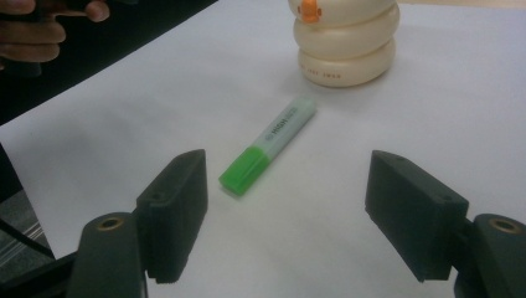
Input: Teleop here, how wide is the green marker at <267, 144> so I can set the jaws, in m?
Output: roughly 0.02 m
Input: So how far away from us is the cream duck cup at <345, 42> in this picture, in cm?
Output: roughly 24 cm
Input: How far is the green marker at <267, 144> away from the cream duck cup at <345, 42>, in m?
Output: roughly 0.12 m
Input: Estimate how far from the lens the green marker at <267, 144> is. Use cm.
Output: roughly 23 cm
